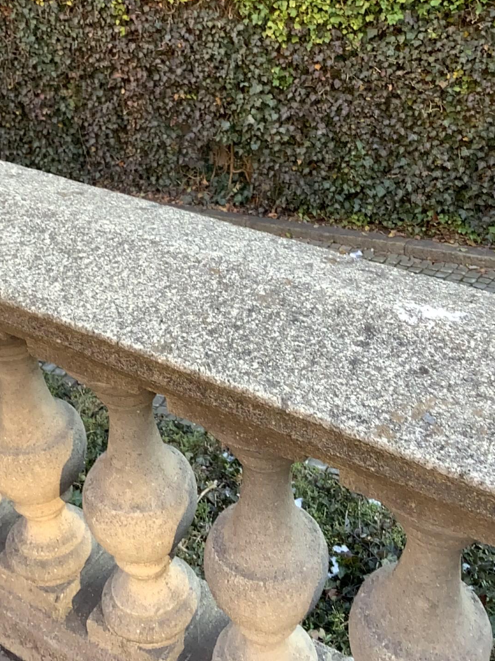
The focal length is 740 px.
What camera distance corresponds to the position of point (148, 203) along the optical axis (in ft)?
3.73

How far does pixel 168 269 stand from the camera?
959 millimetres

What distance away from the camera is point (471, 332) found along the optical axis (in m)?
0.85

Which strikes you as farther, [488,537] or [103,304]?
[103,304]

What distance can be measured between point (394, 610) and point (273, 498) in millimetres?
222

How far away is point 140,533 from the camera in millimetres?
1265

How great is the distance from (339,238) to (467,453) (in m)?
0.46

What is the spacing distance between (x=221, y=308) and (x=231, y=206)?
0.35 meters

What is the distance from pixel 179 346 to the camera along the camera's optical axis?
2.76 ft

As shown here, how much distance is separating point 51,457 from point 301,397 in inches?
29.3

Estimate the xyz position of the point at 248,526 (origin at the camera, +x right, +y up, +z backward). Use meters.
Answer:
(0.00, -0.30, -1.15)

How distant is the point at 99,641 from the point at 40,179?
3.01 ft

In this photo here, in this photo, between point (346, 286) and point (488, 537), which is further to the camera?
point (346, 286)

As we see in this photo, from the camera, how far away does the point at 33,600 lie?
1.56 metres

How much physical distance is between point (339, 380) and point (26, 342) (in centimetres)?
54

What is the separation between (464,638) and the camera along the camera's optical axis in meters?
1.06

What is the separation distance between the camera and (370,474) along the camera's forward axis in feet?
2.72

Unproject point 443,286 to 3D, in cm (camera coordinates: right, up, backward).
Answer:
(25, 6, -95)

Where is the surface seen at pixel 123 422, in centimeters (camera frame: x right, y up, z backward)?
(-20, -15, -122)

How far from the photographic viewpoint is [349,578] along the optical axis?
113 inches
